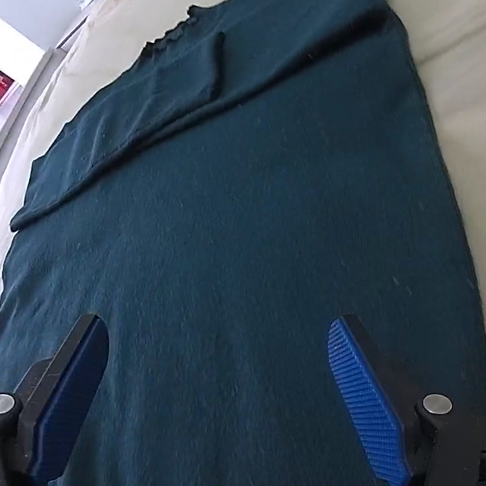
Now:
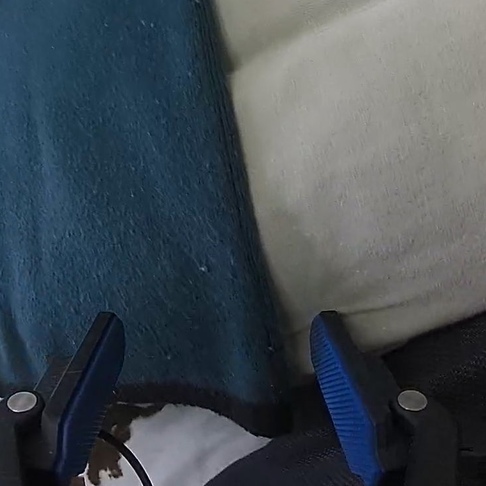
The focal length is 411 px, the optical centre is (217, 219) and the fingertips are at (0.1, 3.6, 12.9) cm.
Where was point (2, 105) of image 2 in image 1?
[175, 292]
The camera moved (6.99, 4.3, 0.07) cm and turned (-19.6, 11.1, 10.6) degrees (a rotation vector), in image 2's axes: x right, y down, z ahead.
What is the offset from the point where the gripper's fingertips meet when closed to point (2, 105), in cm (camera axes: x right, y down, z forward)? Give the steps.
Same point in image 1: (175, 292)
Lens distortion: too large to triangulate
Depth by eye ≈ 23.9 cm
Right of the camera ≈ -14.3 cm
Down from the camera ≈ -7.6 cm
Offset = (right, down, depth) - fingertips = (-14.3, -7.6, 23.9) - (0.1, 3.6, 12.9) = (-14.4, -11.2, 11.0) cm
Between the fingers? no
